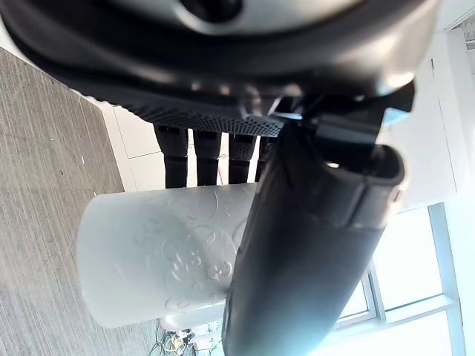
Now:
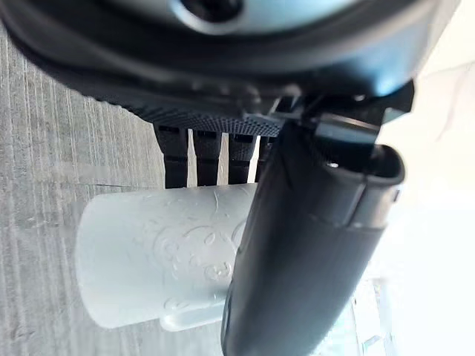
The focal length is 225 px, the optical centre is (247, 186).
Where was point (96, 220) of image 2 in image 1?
moved
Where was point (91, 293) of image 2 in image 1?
moved
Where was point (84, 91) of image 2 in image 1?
on the gripper
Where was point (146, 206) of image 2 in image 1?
moved
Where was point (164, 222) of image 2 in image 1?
moved
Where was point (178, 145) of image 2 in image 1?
on the gripper
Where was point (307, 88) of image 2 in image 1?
on the gripper
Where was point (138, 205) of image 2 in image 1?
moved
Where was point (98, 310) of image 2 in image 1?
moved
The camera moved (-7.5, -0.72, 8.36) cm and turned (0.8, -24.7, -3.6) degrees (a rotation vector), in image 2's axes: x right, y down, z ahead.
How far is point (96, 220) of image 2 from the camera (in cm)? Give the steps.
Same point in image 1: it moved, so can't triangulate
Depth ~ 10.5 cm
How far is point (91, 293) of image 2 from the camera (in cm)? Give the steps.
Same point in image 1: it moved, so can't triangulate
Depth ~ 9.7 cm
